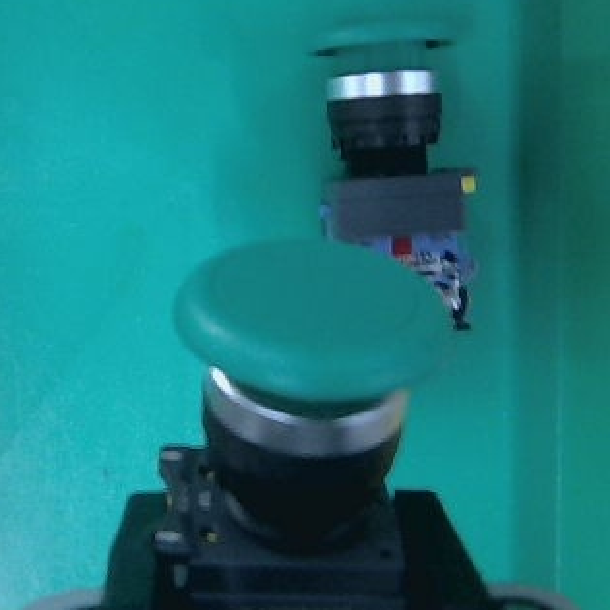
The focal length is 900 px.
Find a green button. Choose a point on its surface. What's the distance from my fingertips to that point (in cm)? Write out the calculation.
Where the fingertips would meet: pixel (279, 545), depth ≈ 16.0 cm
Green button: pixel (301, 318), depth ≈ 12.2 cm
Forward = object depth − fingertip depth = 12.2 − 16.0 = -3.8 cm
Right of the fingertips ≈ 0.0 cm
Down from the fingertips ≈ -4.4 cm
Total distance = √(forward² + right² + down²) = √((-3.8)² + 0.0² + (-4.4)²) = 5.8 cm
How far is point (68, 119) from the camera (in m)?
0.26
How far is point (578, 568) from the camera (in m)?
0.25
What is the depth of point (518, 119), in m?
0.25
